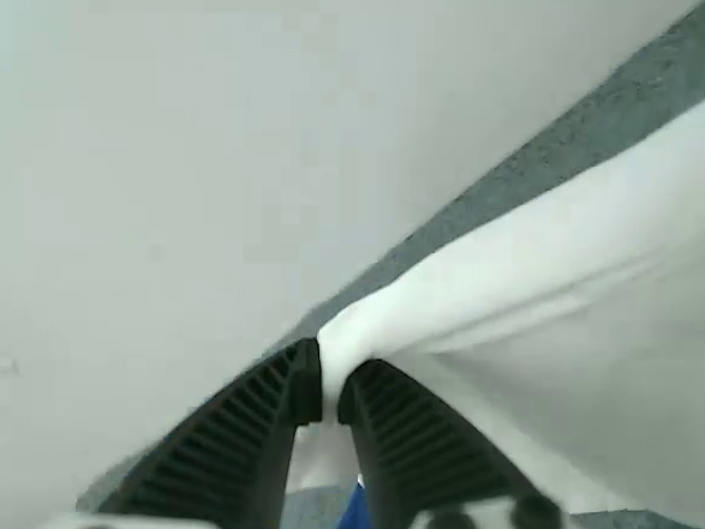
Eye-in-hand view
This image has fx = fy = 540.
Question: How far is the spot at column 453, row 79 from me, looking through this camera in inches?
Answer: Depth: 19.8 inches.

Question: How far from the camera would you say the spot at column 478, row 17 is in inches?
Answer: The camera is 18.7 inches from the spot at column 478, row 17.

Question: What depth would a depth sensor at the camera report for the spot at column 242, row 338 in inches?
Answer: Roughly 24.5 inches from the viewpoint.

Question: Depth reading at the spot at column 581, row 151 in inches?
Answer: Roughly 20.2 inches from the viewpoint.

